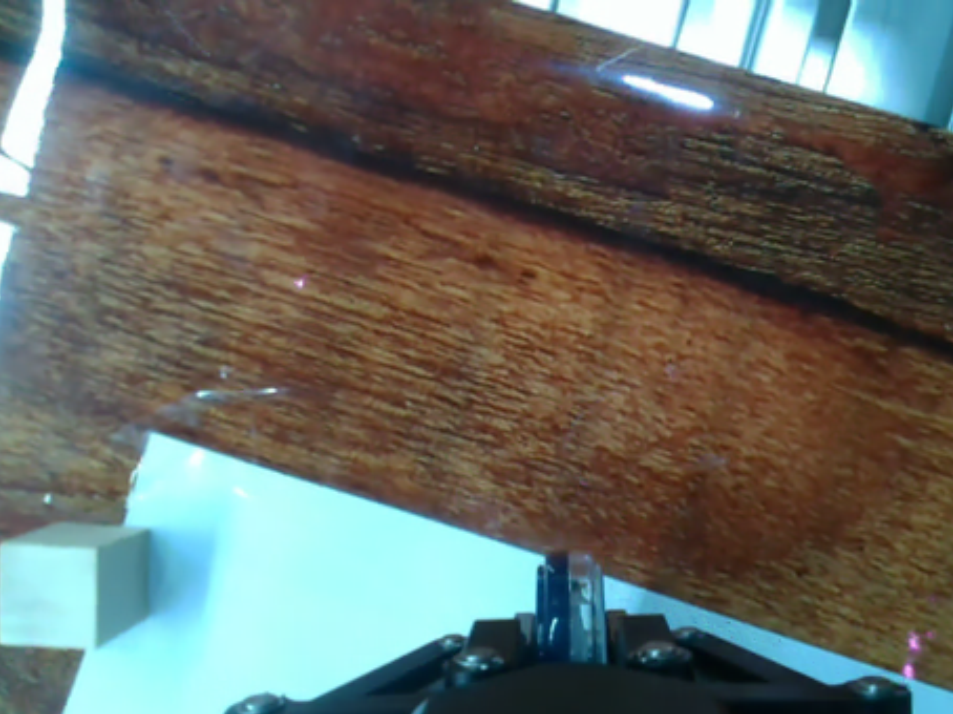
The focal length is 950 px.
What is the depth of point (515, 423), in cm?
29.5
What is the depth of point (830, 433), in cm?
29.0
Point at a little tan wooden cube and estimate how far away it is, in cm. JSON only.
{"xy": [72, 591], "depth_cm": 27.3}
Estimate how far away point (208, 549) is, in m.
0.30
